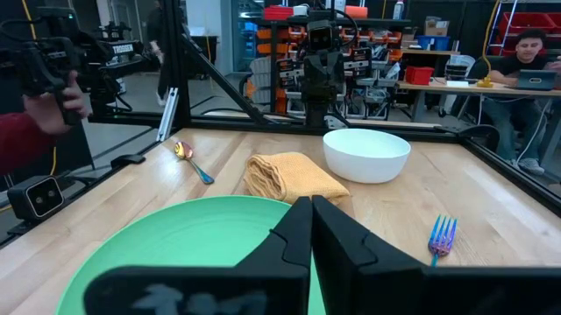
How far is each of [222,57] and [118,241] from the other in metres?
5.807

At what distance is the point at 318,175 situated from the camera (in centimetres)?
43.2

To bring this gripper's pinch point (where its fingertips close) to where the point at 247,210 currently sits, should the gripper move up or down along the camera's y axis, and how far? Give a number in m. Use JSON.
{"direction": "down", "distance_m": 0.048}

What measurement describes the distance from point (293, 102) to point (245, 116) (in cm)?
166.9

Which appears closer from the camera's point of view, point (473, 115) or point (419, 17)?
point (473, 115)

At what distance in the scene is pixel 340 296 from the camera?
0.068 meters

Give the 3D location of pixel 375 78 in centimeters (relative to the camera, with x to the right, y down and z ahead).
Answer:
(70.5, -60.6, 213.1)

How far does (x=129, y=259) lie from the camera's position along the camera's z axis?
28.5 centimetres

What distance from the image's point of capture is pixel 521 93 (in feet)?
6.838

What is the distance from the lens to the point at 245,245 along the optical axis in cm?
32.4

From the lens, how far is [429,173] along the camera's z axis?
540 millimetres

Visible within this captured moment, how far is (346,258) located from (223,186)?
427mm

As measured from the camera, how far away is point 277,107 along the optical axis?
2639 millimetres

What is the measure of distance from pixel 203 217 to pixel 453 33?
409.6 centimetres

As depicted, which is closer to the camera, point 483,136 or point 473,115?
point 483,136

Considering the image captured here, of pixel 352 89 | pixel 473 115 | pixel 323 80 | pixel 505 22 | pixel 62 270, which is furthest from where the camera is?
pixel 505 22

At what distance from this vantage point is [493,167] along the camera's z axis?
0.567 metres

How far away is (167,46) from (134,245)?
546 millimetres

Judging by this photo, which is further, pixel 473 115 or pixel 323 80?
pixel 473 115

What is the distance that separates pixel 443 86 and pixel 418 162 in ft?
6.436

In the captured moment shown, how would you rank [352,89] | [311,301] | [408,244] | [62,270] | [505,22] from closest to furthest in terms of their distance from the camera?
[311,301] < [62,270] < [408,244] < [352,89] < [505,22]

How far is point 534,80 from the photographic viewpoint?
6.828 feet

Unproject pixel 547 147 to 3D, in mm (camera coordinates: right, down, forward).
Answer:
(2379, -96, 2504)

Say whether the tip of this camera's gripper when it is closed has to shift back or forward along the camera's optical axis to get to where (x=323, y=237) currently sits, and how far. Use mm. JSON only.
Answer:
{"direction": "back", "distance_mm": 29}

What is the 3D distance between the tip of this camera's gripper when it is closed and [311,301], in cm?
17.8

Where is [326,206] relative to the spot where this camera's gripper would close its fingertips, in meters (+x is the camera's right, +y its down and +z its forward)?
(0.004, -0.002, -0.016)

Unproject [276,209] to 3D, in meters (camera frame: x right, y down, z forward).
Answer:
(-0.008, 0.065, 0.354)
